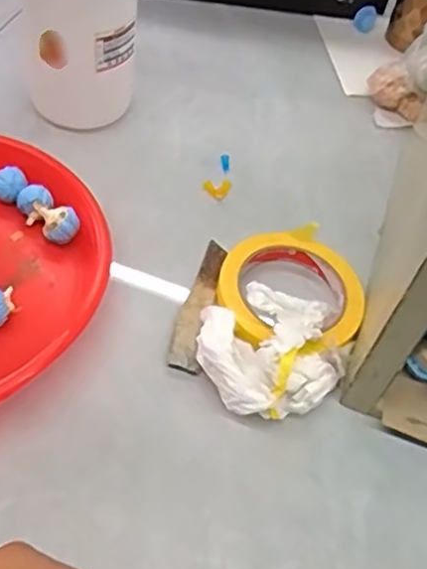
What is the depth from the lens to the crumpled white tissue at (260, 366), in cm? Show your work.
Edge pixels: (196, 346), (350, 346)
Actual span across the line of sight ≈ 10.2 cm
Span in pixels = 350 - 196 = 154 px
Focal length ≈ 670 px
Depth = focal length * actual span / span in pixels = 670 * 10.2 / 154 = 44.4 cm
